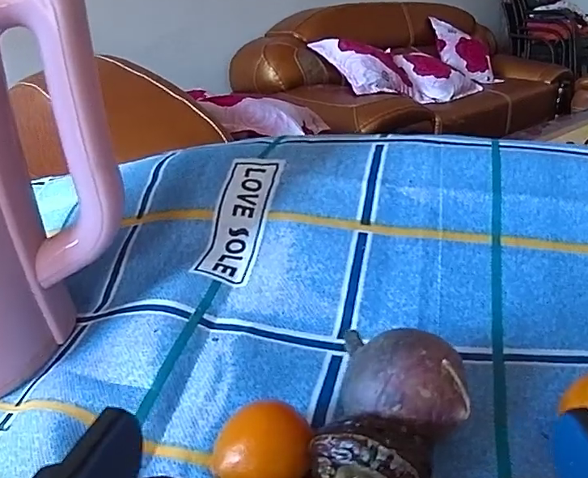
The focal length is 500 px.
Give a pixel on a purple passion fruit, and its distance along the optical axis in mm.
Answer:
(404, 381), 161 mm

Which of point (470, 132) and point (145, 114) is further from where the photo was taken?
point (470, 132)

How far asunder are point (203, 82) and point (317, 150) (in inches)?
85.91

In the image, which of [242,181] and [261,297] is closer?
[261,297]

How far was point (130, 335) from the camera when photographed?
0.810 feet

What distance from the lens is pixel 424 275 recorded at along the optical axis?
0.263 m

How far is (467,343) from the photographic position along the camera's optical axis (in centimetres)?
23.1

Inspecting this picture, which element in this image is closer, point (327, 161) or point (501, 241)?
point (501, 241)

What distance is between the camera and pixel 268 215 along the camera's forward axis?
0.993ft

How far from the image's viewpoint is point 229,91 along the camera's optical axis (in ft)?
8.002

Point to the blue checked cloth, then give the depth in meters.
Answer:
[423, 236], 0.280 meters

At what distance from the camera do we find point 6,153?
21.6 centimetres

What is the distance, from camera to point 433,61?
237.1 cm

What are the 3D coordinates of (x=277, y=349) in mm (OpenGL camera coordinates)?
(-8, -54, -238)

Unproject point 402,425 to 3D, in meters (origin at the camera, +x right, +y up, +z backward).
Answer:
(0.036, -0.063, -0.156)

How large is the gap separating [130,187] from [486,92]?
2487 mm

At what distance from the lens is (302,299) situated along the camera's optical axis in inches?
10.36

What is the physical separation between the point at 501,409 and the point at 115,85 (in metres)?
1.047

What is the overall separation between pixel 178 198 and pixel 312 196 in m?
0.092
